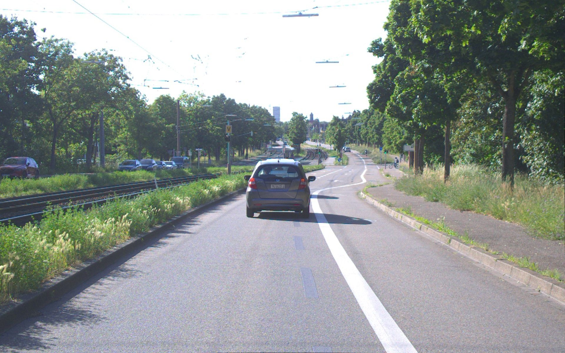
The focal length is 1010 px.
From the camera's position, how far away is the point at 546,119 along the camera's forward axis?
123ft

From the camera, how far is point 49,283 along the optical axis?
10.9 metres

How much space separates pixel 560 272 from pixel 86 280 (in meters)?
5.76

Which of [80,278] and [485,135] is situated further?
[485,135]

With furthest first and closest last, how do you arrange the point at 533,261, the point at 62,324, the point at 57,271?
the point at 533,261 > the point at 57,271 > the point at 62,324

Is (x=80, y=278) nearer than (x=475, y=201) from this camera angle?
Yes

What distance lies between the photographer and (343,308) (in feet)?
34.3

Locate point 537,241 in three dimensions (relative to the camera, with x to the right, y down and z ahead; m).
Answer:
(4.52, 1.19, 17.72)

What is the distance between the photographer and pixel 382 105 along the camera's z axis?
52.1 metres

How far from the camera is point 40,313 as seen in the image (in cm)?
973

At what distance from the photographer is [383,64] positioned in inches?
2083

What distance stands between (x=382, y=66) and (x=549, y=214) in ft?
113

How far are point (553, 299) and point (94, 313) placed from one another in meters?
5.23

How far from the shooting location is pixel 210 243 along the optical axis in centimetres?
1808

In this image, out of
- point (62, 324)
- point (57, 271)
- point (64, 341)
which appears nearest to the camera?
point (64, 341)

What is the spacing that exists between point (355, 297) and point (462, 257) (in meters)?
5.84

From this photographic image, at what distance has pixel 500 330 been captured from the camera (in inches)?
368

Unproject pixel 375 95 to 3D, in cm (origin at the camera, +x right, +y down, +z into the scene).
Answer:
(495, -398, 5237)

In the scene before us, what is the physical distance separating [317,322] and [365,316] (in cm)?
66

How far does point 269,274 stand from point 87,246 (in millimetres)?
2410

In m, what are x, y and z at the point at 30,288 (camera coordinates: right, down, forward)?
(-2.53, 1.16, 10.21)

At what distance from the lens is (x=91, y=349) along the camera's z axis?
800 centimetres

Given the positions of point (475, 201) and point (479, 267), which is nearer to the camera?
point (479, 267)
